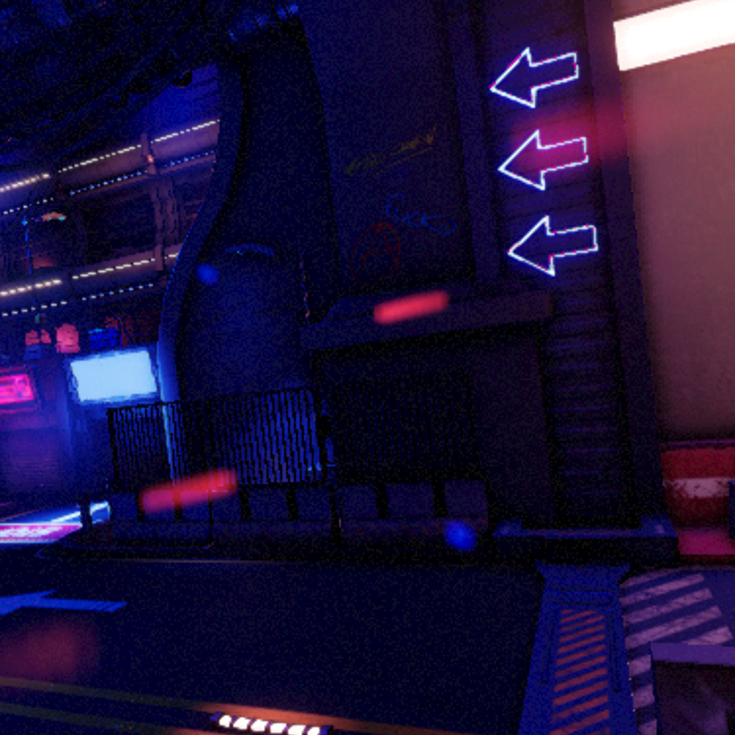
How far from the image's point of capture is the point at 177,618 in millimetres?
8582

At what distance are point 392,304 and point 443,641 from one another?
243 inches

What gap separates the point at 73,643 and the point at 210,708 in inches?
120

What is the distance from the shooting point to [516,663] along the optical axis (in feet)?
21.5

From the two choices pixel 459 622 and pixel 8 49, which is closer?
pixel 459 622

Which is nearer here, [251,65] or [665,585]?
[665,585]

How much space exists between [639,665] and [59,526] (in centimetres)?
1459

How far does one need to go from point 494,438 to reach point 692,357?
3515 millimetres

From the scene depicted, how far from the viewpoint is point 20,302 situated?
27.9 metres

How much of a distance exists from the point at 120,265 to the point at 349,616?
21774 mm

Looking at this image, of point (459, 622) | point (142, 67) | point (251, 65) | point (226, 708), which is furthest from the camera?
point (251, 65)

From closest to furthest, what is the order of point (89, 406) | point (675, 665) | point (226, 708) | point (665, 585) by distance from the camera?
point (675, 665)
point (226, 708)
point (665, 585)
point (89, 406)

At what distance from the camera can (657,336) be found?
11.1m

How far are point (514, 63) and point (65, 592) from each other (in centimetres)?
1183

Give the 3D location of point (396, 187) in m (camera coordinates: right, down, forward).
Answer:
(0.50, -3.33, 11.86)

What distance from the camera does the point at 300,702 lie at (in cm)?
606

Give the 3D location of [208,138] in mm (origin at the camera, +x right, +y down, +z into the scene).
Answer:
(-6292, -8935, 24369)

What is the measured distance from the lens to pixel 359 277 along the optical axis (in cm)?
1215

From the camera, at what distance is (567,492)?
11.0 m

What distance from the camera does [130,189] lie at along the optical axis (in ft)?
87.7

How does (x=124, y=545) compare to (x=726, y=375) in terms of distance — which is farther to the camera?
(x=124, y=545)

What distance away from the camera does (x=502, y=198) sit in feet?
36.8

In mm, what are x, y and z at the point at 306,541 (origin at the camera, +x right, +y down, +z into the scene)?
(-1130, 3159, 11156)
